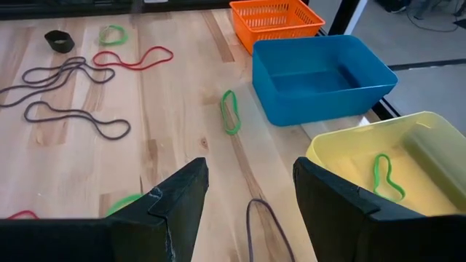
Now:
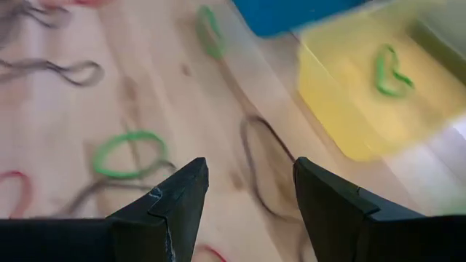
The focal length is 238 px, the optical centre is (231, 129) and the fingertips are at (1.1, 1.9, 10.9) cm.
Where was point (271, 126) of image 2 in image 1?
[272, 210]
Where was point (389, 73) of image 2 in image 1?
[384, 180]
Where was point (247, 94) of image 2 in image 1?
[255, 175]
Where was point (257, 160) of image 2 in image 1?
[255, 240]
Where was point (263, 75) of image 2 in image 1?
[271, 160]
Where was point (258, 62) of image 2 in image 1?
[269, 147]
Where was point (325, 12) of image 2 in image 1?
[333, 114]
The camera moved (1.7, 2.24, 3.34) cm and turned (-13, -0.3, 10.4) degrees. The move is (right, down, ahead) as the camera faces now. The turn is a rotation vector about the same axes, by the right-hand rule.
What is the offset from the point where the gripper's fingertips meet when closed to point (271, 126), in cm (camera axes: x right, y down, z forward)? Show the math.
Same point in image 1: (272, 210)
Lens distortion: small
Without the rotation = (272, 210) rotated by (13, 0.3, -10.4) degrees = (280, 145)
Disparity in y = 145 - 126 = 19 px
Pixels from centre = 145 - 129 = 16 px
Depth = (focal length × move down - pixels from centre × move ahead) / disparity = (238 × 2.24 - 16 × 3.34) / 19 = (533.12 - 53.44) / 19 = 479.68 / 19 = 25.2 cm
Right of the camera = (x - centre x) × depth / focal length = (271 - 231) × 25.2 / 238 = 4.2 cm
Down from the camera = (y - centre y) × depth / focal length = (126 - 129) × 25.2 / 238 = -0.3 cm
From the fingertips = (right, down, depth) - fingertips = (4.2, -0.3, 25.2) - (1.1, 1.9, 10.9) = (3.1, -2.2, 14.3) cm
Would closing now pinch that exact spot? no
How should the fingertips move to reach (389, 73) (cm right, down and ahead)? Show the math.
Same point in image 1: (384, 180)
Lens distortion: small
Without the rotation = (384, 180) rotated by (13, 0.3, -10.4) degrees = (386, 97)
Disparity in y = 97 - 73 = 24 px
Pixels from centre = 97 - 129 = -32 px
Depth = (focal length × move down - pixels from centre × move ahead) / disparity = (238 × 2.24 - (-32) × 3.34) / 24 = (533.12 - (-106.88)) / 24 = 640 / 24 = 26.7 cm
Right of the camera ≈ 17.9 cm
Down from the camera ≈ -6.3 cm
From the fingertips = (right, down, depth) - fingertips = (17.9, -6.3, 26.7) - (1.1, 1.9, 10.9) = (16.8, -8.2, 15.8) cm
Would closing now pinch that exact spot? no
